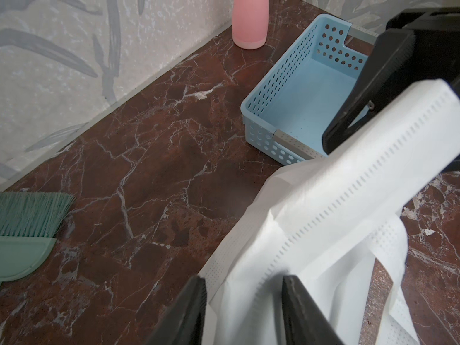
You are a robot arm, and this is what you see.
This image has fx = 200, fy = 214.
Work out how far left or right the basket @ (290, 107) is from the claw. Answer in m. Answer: 0.094 metres right
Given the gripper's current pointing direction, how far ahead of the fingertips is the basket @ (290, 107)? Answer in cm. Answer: 34.7 centimetres
